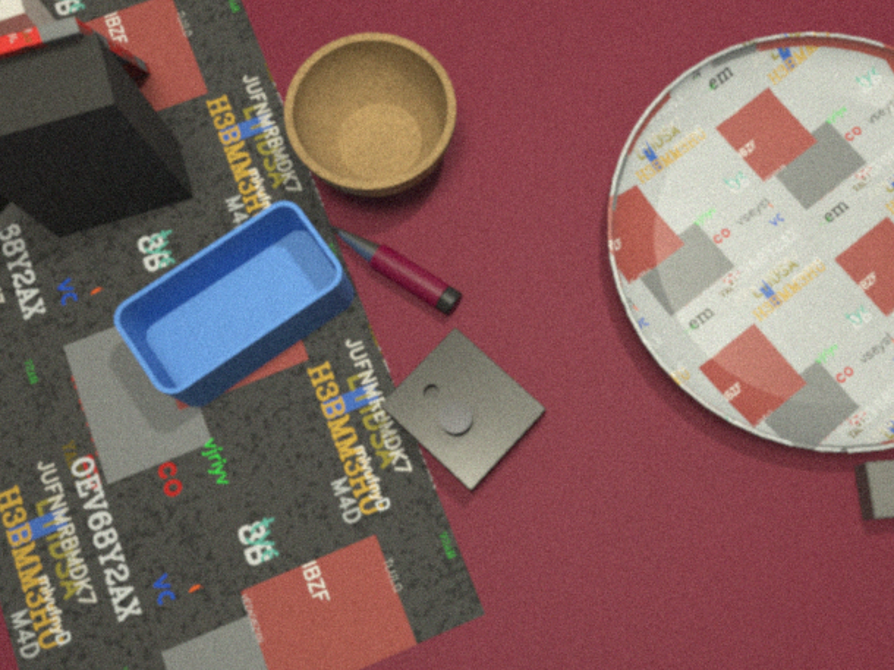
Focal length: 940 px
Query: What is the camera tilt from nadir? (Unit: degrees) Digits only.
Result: 15
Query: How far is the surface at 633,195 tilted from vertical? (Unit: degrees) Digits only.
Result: 67
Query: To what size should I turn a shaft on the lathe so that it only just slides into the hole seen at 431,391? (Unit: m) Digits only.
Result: 0.009
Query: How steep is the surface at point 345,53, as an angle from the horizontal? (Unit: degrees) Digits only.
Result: 81
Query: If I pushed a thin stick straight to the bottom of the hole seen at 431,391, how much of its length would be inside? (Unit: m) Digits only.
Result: 0.010
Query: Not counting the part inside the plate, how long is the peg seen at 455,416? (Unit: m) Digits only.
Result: 0.013
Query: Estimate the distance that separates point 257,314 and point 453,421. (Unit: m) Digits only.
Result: 0.137
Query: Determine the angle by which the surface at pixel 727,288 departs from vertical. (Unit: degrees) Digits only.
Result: 90
